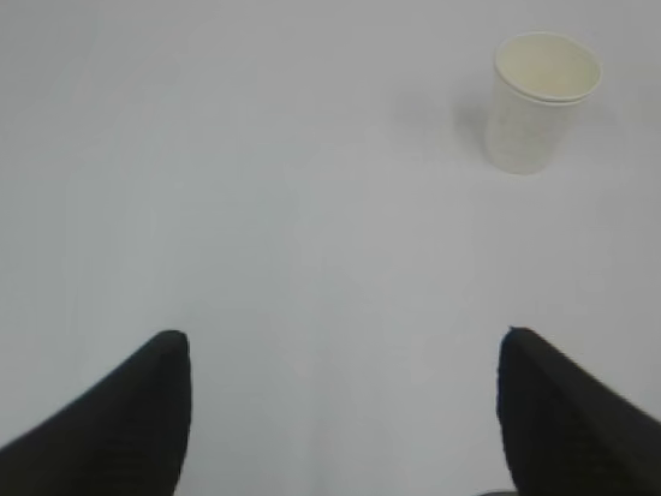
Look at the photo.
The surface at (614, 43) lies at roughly 54cm from the camera.
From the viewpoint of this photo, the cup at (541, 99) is 39cm away.
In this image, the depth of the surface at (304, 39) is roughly 56cm.
